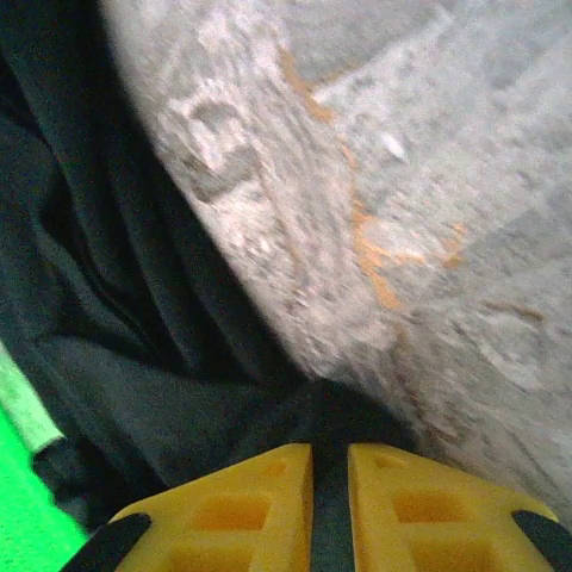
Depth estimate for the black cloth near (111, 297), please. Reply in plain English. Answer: About 13.3 centimetres.
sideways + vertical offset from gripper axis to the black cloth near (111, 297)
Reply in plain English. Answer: Move 6.3 centimetres to the left and 1.2 centimetres up.
